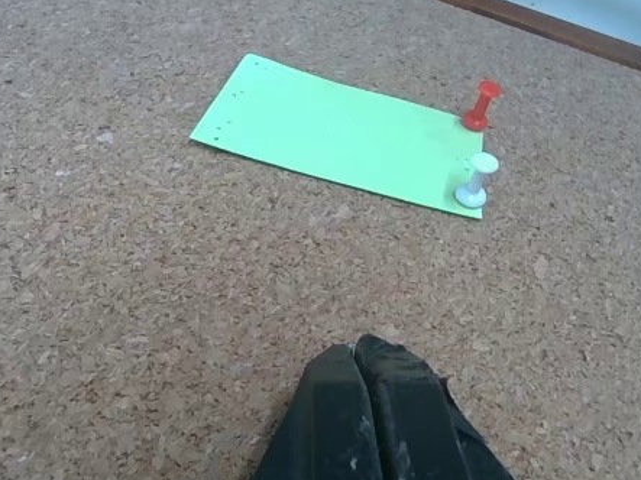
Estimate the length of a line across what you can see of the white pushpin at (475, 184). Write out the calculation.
Actual span ≈ 1.4 cm
Endpoints: (465, 205), (491, 155)
Span in the image = √((491 − 465)² + (205 − 155)²) = 56 px
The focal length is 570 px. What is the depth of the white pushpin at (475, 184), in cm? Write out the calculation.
Distance = focal length × actual span / span in the image = 570 × 1.4 / 56 = 14.2 cm
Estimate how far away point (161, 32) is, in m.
0.178
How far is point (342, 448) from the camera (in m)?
0.067
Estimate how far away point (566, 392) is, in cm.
11.4
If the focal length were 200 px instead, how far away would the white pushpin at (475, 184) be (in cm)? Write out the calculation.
Distance = focal length × actual span / span in the image = 200 × 1.4 / 56 = 5.0 cm
